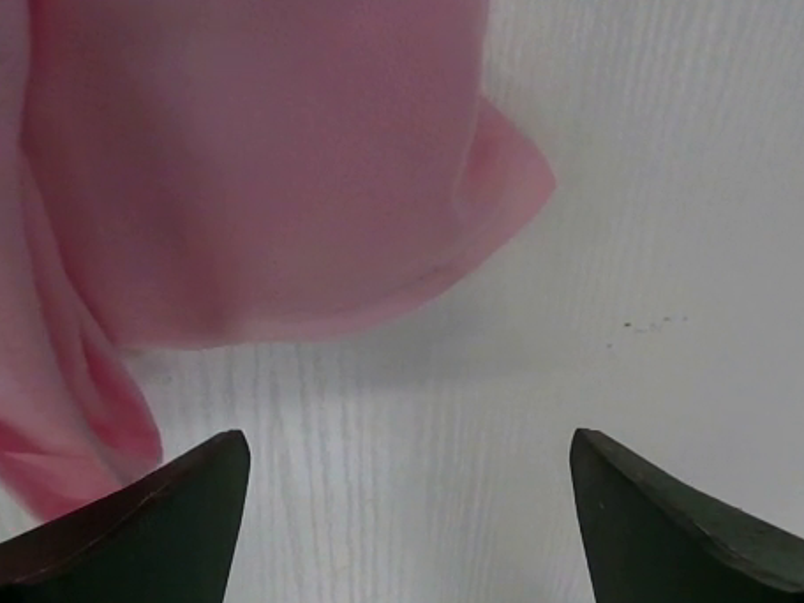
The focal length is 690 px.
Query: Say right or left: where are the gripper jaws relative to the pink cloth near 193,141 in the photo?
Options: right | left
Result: right
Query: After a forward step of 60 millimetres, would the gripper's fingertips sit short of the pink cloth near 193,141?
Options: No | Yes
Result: No
